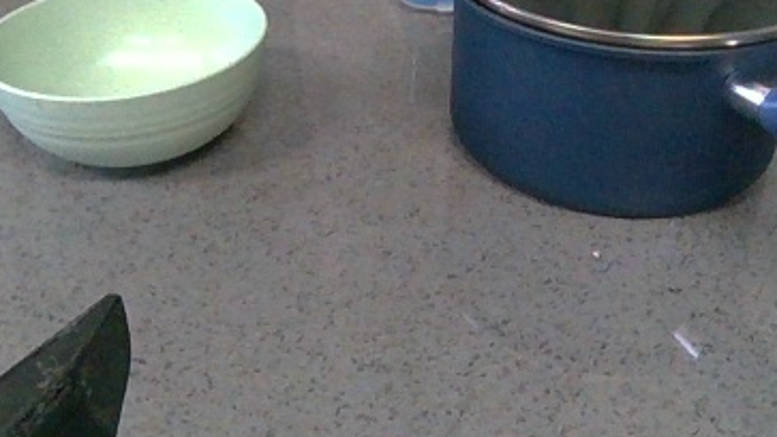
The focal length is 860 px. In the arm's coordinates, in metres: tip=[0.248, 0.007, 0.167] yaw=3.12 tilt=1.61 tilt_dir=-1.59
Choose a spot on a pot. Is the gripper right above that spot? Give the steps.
Pot: pixel (628, 65)
Where the gripper would land: below the image
Offset right in the image ≈ 0.080 m
Offset up in the image ≈ 0.225 m
Image right, in the arm's axes = (cos(yaw), sin(yaw)) = (cos(3.12), sin(3.12)) = (-1.000, 0.022)
Image up, in the arm's axes = (-sin(yaw), cos(yaw)) = (-0.022, -1.000)
Move = offset right * image right + offset up * image up = 0.080 * (-1.000, 0.022) + 0.225 * (-0.022, -1.000) = (-0.085, -0.223) m
Target = tip + move = (0.248, 0.007) + (-0.085, -0.223) = (0.163, -0.216) m
Length of the move = sqrt((-0.085)^2 + (-0.223)^2) = 0.239 m
Lined up (within 0.02 m)? 0.239 >= 0.02, so no
